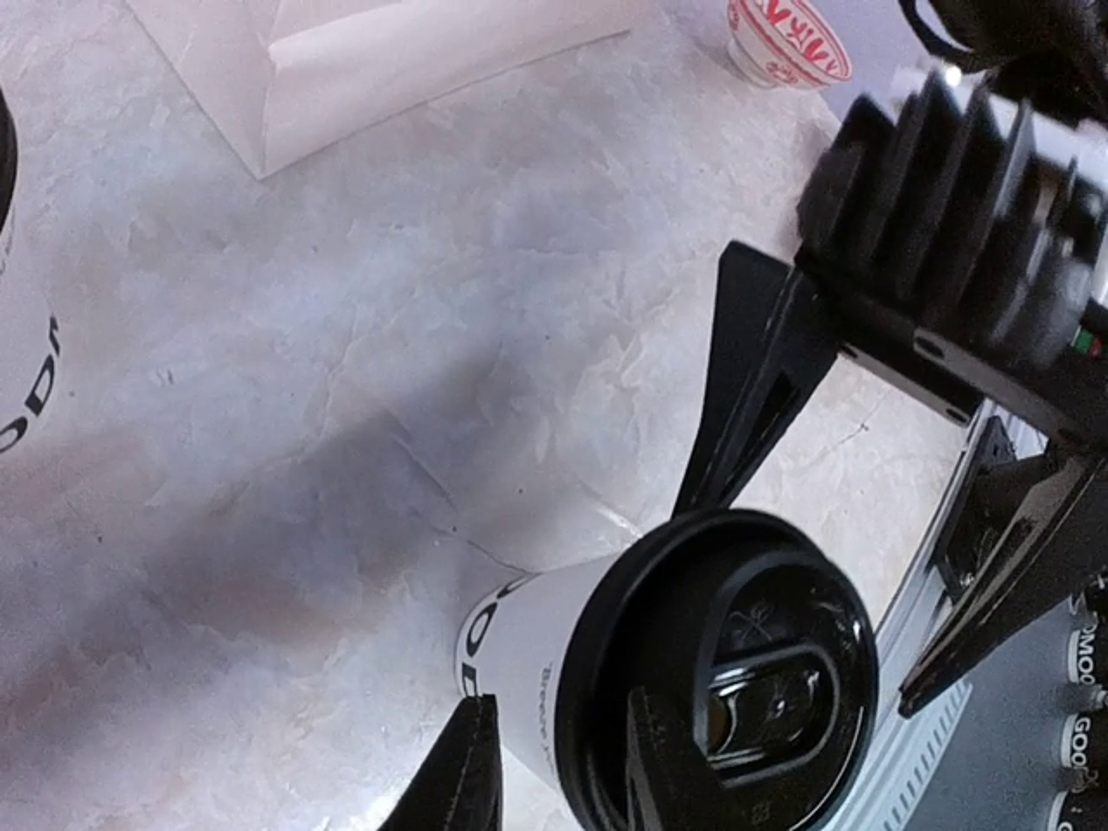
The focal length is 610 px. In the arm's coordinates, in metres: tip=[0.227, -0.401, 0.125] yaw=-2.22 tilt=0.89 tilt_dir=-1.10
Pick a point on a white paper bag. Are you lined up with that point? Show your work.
White paper bag: at (289, 77)
Spot straight below the gripper: (400, 663)
Gap right in the picture: about -0.066 m
Gap up in the picture: about 0.180 m
Picture right, in the arm's axes = (cos(yaw), sin(yaw)) = (cos(-2.22), sin(-2.22)) = (-0.605, -0.797)
Picture up, in the arm's axes = (-sin(yaw), cos(yaw)) = (0.797, -0.605)
Move = gap right * picture right + gap up * picture up = -0.066 * (-0.605, -0.797) + 0.180 * (0.797, -0.605) = (0.183, -0.056) m
Target = tip + move = (0.227, -0.401) + (0.183, -0.056) = (0.410, -0.457) m
Length of the move = sqrt(0.183^2 + (-0.056)^2) = 0.191 m
Lined up (within 0.02 m)? 0.191 >= 0.02, so no
